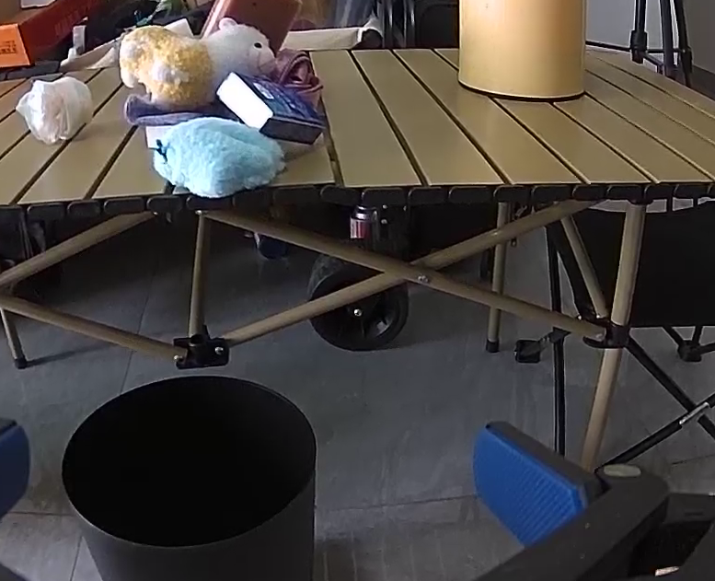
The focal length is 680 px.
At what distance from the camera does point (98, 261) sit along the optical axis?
146.6 centimetres

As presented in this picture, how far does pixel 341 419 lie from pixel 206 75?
0.611m

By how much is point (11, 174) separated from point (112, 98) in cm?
25.5

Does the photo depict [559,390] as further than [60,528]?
Yes

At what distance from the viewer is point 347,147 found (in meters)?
0.548

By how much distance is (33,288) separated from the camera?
1.095 m

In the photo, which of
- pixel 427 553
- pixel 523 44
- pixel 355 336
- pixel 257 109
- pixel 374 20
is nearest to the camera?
pixel 257 109

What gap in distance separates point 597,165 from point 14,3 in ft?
3.927

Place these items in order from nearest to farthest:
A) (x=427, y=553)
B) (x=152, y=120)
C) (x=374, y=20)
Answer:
(x=152, y=120) < (x=427, y=553) < (x=374, y=20)

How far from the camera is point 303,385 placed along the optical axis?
3.575 ft

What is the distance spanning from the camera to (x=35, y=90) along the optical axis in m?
0.563

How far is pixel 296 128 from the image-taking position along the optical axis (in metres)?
0.522

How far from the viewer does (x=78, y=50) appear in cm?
103.8

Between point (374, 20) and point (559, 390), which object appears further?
point (374, 20)

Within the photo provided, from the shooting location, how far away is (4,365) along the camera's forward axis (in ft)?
3.671

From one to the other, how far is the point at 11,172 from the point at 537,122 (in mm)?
477

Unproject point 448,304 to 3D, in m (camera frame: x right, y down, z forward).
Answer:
(0.175, 0.027, 1.304)

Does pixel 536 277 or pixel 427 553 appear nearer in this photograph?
pixel 427 553

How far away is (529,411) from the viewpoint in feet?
3.377

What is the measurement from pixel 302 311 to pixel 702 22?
1962 millimetres

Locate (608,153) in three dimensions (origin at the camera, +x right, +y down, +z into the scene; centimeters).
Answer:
(21.3, -11.1, 54.0)

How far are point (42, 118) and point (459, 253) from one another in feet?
1.308

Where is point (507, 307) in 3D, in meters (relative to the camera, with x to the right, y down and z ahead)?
(0.137, 0.016, 0.616)
